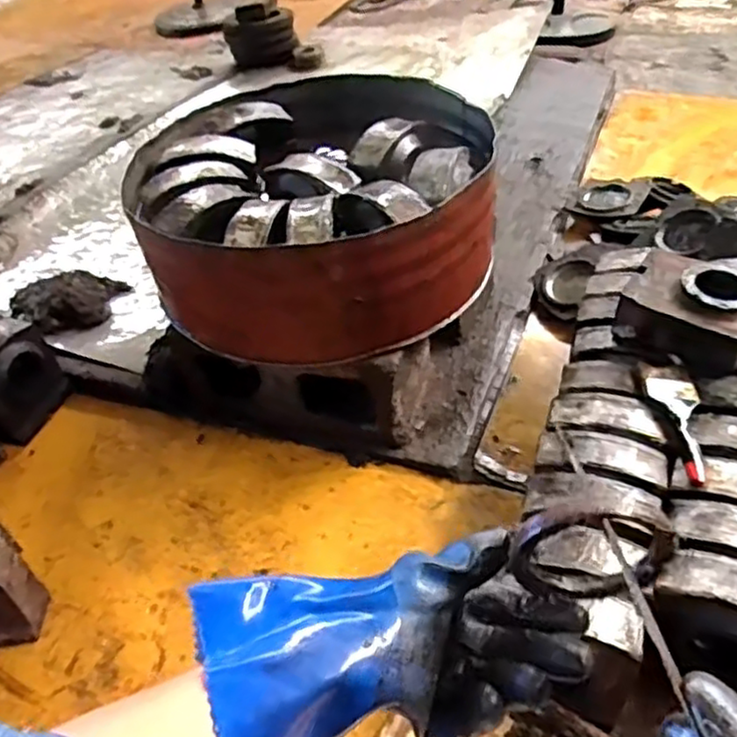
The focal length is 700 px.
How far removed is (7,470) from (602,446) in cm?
101.7

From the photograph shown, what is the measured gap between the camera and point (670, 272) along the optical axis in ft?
3.215

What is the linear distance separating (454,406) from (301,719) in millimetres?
815

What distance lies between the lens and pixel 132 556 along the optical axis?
3.474ft

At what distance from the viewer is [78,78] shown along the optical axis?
2.501 m

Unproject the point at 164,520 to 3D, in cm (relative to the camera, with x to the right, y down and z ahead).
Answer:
(-32.2, 24.0, 109.9)

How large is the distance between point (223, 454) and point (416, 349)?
36.8cm

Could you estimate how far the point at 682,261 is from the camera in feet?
3.253

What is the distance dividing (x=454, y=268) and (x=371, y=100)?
1.220ft

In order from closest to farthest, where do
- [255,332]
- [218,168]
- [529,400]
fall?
[255,332]
[218,168]
[529,400]

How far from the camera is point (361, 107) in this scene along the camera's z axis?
1156 mm

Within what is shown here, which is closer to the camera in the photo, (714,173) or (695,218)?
(695,218)

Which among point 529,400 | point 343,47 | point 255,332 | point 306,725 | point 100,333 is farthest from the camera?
point 343,47

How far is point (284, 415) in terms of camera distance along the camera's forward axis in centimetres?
112.3

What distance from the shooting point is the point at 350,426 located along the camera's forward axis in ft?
3.590

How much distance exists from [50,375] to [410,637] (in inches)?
43.89

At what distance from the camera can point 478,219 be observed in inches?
38.20

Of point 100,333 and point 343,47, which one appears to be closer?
point 100,333

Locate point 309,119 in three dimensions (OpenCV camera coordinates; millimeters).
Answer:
(-100, -422, 1182)

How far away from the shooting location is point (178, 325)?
1.095 meters

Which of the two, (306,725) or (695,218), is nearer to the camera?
(306,725)

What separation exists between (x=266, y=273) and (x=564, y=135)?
46.93 inches

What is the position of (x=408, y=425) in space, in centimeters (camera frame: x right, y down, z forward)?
(6.4, 9.0, 111.1)
